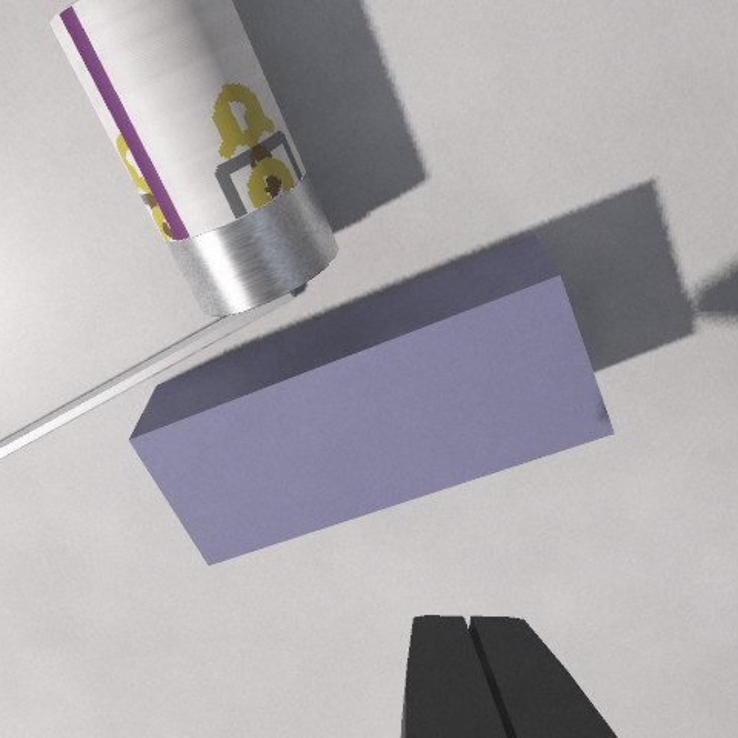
[request] If the end effector travels 3.6 inches straight along where it's pointed, does it stop short of pixel <260, 357>?
[reply] nope
[request] Along the approach axis only, how far from the fingertips to the driver bit located at <128, 380>?
[reply] approximately 2.2 inches
[request] What left-right shift would put the TCP in line with the block located at <375, 405>?
[reply] 0.4 inches left
[request] how much the gripper must go left-right, up-down and front-back for touching the battery located at <202, 145>?
[reply] 1.5 inches left; 2.4 inches up; 1.2 inches forward
[request] What depth does the camera see the block located at <375, 405> at?
[reply] approximately 5.4 inches
